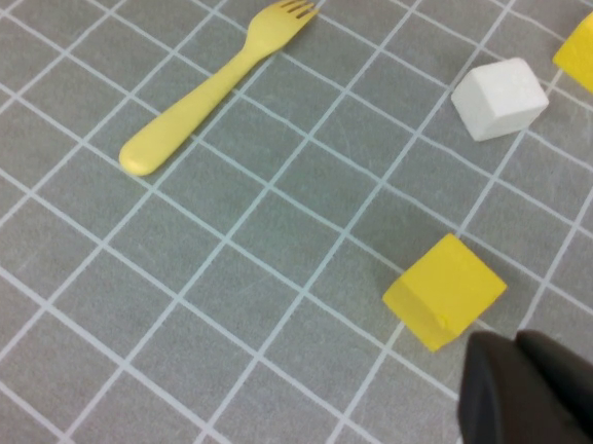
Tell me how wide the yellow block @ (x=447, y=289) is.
Just about 5 cm.
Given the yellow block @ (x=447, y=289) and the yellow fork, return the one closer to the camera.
The yellow block sits closer.
